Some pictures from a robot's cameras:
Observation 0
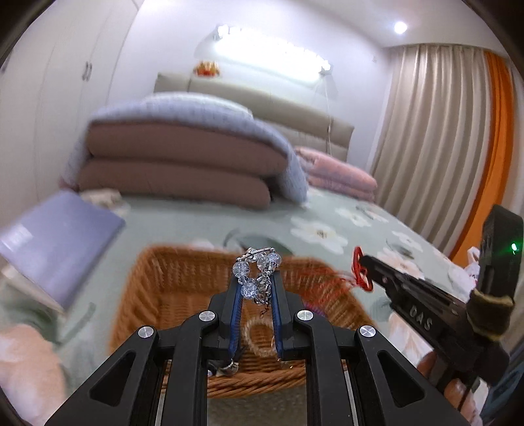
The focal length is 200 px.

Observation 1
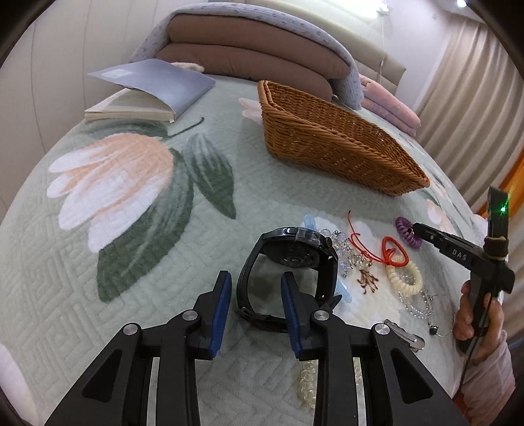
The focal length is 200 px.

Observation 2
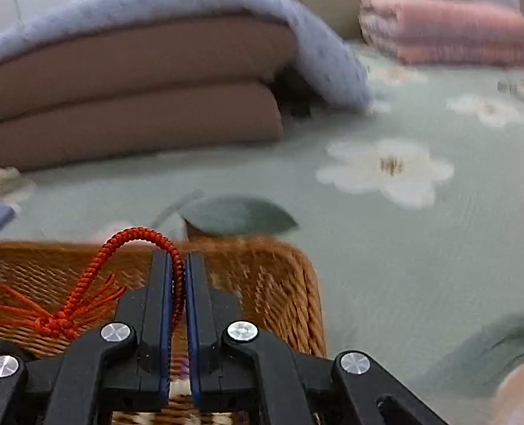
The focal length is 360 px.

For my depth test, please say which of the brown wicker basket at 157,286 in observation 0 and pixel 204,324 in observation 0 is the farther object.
brown wicker basket at 157,286 in observation 0

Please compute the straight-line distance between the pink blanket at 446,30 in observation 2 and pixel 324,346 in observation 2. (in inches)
45.3

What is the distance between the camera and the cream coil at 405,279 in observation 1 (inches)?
7.0

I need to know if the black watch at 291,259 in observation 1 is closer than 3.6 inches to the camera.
no

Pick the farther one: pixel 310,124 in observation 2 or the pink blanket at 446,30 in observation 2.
pink blanket at 446,30 in observation 2

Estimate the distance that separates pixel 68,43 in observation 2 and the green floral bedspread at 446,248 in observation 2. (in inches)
23.6

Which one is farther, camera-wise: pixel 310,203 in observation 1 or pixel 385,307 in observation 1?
pixel 310,203 in observation 1

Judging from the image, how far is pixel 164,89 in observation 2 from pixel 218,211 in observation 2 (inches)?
10.0

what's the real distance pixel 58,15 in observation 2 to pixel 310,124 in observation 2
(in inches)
19.0

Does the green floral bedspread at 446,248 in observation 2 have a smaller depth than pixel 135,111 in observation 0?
yes

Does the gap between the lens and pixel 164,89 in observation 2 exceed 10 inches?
yes

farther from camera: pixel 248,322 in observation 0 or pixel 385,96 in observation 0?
pixel 385,96 in observation 0

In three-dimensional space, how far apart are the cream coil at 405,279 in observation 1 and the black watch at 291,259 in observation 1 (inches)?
6.1

